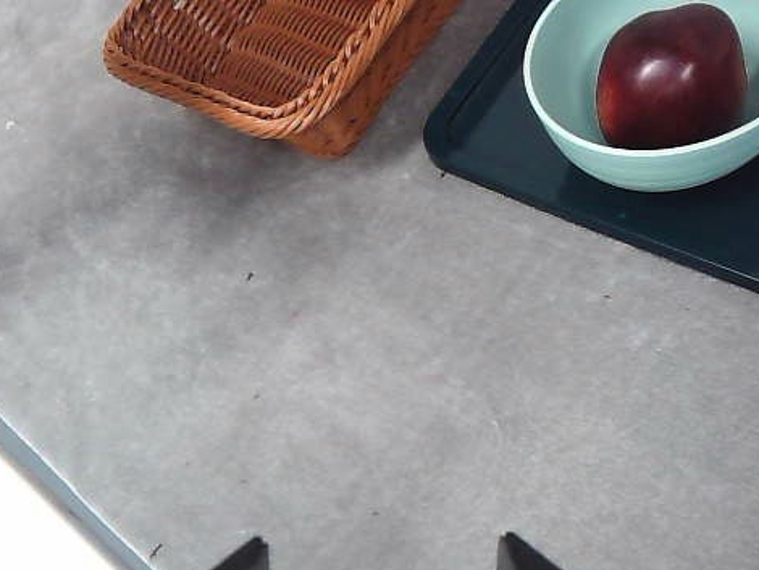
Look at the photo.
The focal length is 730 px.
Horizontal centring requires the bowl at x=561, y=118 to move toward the left.
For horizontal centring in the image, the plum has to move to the left.
